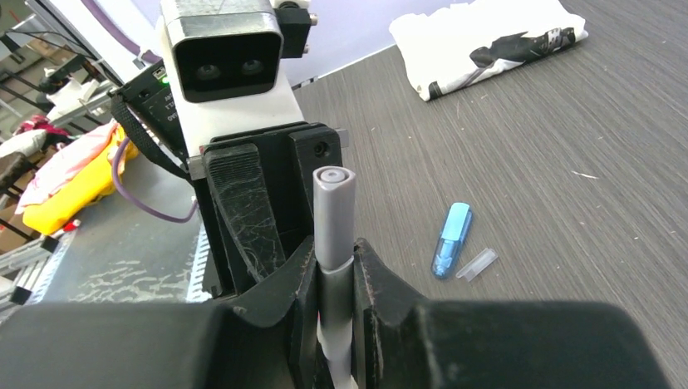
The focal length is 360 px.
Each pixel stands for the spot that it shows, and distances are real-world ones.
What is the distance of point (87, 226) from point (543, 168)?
817mm

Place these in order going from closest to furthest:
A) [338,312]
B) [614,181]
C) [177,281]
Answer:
[338,312] < [614,181] < [177,281]

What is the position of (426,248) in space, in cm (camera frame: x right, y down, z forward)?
(9.1, 5.9, 39.6)

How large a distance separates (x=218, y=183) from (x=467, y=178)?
1.148 feet

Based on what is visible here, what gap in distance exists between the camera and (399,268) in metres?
0.392

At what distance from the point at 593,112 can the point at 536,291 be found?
23.9 centimetres

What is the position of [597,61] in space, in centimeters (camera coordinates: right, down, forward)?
(33.0, -17.2, 46.7)

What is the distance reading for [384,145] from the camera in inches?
20.78

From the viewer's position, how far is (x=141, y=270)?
56.3 centimetres

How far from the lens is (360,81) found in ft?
2.175

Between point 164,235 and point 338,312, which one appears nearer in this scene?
point 338,312

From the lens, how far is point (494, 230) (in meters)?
0.377

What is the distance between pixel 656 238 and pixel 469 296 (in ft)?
0.549

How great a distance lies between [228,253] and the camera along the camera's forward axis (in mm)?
163

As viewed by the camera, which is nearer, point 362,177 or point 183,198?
point 362,177

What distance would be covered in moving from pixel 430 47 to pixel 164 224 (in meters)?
0.539

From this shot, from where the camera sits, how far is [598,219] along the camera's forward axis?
34.2 centimetres

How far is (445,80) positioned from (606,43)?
210mm

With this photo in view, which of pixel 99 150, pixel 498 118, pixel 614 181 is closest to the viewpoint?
pixel 614 181

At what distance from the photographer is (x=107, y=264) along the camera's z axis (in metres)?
0.609

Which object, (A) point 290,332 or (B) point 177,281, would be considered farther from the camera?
(B) point 177,281

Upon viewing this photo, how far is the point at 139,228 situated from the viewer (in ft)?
2.101

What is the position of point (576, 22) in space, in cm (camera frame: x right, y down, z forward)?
(31.4, -23.3, 48.6)
